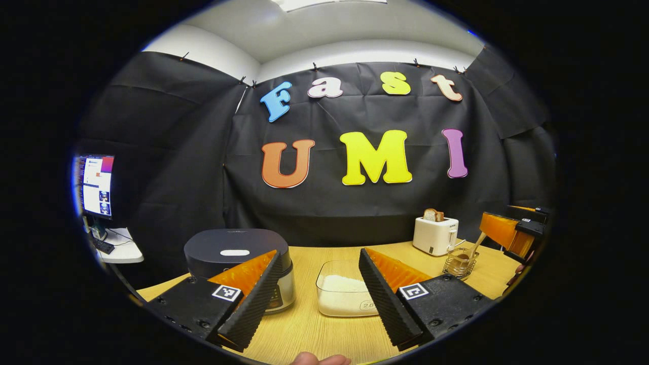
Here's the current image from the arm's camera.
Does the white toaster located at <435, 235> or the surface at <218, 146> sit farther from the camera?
the surface at <218, 146>
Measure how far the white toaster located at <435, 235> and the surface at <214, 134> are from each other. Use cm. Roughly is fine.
133 cm
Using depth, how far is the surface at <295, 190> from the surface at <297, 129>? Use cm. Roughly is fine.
40 cm
